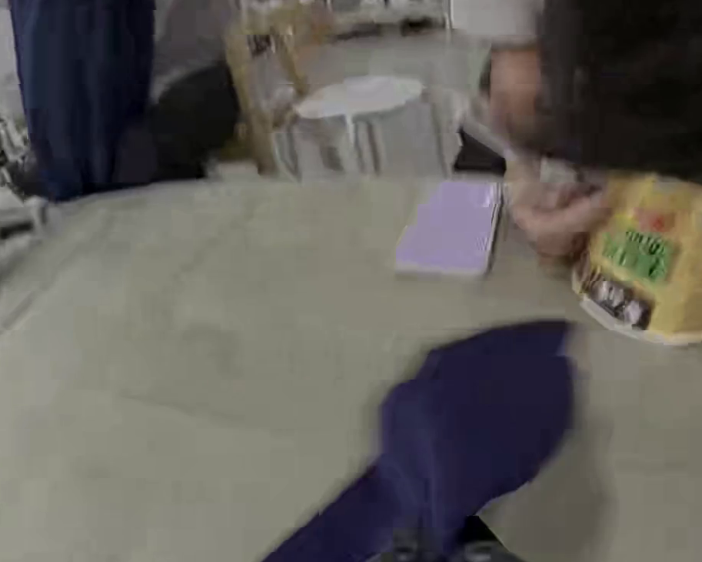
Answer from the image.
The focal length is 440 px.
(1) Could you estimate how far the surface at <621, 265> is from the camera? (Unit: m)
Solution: About 0.243 metres.
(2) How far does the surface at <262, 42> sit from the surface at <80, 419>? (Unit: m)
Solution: They're about 0.963 metres apart.
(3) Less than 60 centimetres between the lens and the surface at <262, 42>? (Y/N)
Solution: N
